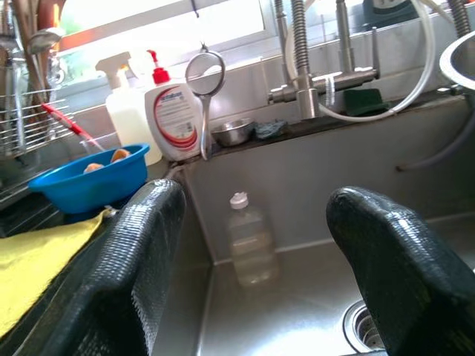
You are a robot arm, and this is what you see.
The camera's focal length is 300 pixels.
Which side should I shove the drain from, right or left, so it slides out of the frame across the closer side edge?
left

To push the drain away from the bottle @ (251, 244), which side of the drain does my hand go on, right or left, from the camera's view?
left

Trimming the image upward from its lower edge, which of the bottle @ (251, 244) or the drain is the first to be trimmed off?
the drain

